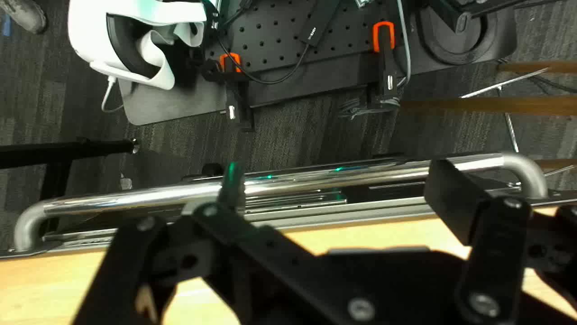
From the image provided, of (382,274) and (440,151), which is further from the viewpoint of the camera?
(440,151)

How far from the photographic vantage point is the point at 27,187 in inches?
49.03

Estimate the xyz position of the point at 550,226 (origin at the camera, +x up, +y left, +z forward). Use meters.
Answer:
(-0.021, -0.088, 0.111)

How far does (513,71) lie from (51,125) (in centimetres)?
171.3

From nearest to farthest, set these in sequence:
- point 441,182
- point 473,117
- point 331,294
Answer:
point 331,294 < point 441,182 < point 473,117

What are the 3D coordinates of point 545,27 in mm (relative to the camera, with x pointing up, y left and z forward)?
(495, -930, 1203)

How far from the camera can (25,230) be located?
1.299 feet

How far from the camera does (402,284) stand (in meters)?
0.08

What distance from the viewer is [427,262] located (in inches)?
3.55

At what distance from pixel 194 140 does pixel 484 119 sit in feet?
3.44

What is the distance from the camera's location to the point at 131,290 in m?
0.08

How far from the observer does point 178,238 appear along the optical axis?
0.10 meters

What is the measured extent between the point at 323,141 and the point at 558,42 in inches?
36.65

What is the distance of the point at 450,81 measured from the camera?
47.19 inches

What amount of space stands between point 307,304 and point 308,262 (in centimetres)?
1.2

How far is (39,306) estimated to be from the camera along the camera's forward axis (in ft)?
1.30

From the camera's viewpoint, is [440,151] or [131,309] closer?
[131,309]
